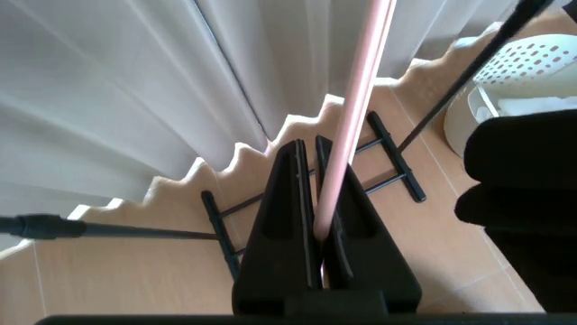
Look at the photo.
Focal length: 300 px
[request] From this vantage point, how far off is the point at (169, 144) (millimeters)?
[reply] 935
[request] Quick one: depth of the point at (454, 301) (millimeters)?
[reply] 1014
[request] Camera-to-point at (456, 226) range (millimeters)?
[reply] 1085
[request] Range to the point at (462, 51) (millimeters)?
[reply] 1280
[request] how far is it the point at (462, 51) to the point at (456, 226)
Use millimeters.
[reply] 764
